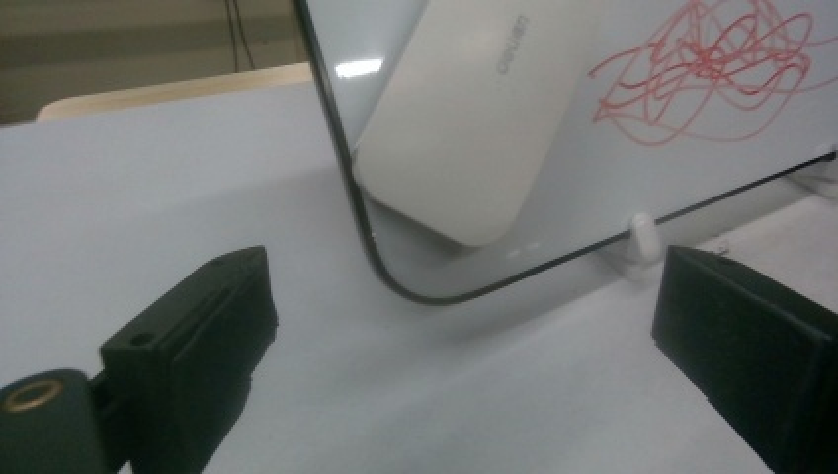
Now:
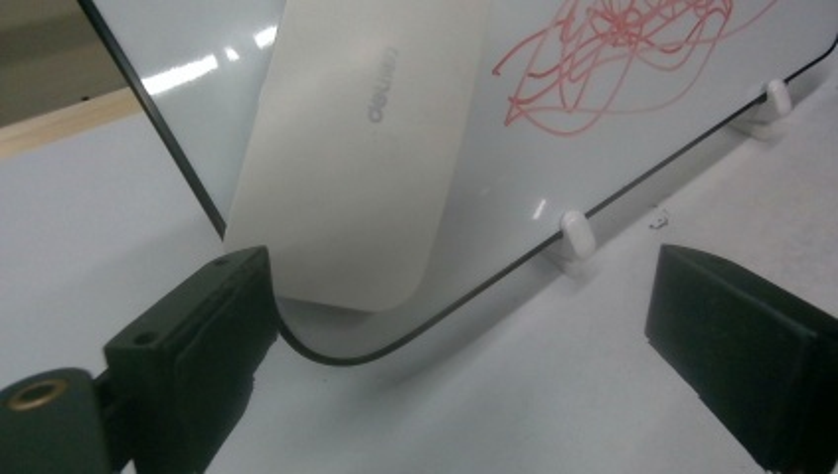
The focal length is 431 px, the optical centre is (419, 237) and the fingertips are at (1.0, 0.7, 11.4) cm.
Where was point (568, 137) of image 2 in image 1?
[646, 147]
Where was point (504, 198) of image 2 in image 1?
[583, 187]
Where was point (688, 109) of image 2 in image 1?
[759, 149]
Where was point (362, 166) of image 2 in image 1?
[480, 110]
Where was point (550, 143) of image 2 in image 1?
[630, 148]
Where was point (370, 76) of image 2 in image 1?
[504, 35]
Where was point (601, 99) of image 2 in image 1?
[680, 120]
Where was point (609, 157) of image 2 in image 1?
[681, 174]
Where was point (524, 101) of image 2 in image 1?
[612, 105]
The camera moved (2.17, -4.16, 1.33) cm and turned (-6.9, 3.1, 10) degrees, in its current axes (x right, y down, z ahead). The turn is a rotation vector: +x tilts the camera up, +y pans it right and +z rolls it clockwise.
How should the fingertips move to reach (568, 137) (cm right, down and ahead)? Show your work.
In image 1: (646, 147)
Lens distortion: small
With the camera's turn undone = (646, 147) rotated by (6.9, -3.1, -10) degrees = (601, 57)
Parallax in y = 57 - 137 = -80 px
Pixels from centre = 57 - 237 = -180 px
Depth = (focal length × move down - pixels from centre × move ahead) / parallax = (431 × (-4.16) - (-180) × 1.33) / (-80) = (-1792.96 - (-239.4)) / (-80) = -1553.56 / (-80) = 19.4 cm
Right of the camera = (x - centre x) × depth / focal length = (568 - 419) × 19.4 / 431 = 6.7 cm
Down from the camera = (y - centre y) × depth / focal length = (137 - 237) × 19.4 / 431 = -4.5 cm
Offset = (right, down, depth) - fingertips = (6.7, -4.5, 19.4) - (1.0, 0.7, 11.4) = (5.7, -5.2, 8.0) cm
Between the fingers? no
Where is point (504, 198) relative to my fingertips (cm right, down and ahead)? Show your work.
In image 1: (583, 187)
Lens distortion: small
With the camera's turn undone = (583, 187) rotated by (6.9, -3.1, -10) degrees = (545, 109)
Parallax in y = 109 - 198 = -89 px
Pixels from centre = 109 - 237 = -128 px
Depth = (focal length × move down - pixels from centre × move ahead) / parallax = (431 × (-4.16) - (-128) × 1.33) / (-89) = (-1792.96 - (-170.24)) / (-89) = -1622.72 / (-89) = 18.2 cm
Right of the camera = (x - centre x) × depth / focal length = (504 - 419) × 18.2 / 431 = 3.6 cm
Down from the camera = (y - centre y) × depth / focal length = (198 - 237) × 18.2 / 431 = -1.6 cm
Offset = (right, down, depth) - fingertips = (3.6, -1.6, 18.2) - (1.0, 0.7, 11.4) = (2.6, -2.3, 6.8) cm
Between the fingers? no
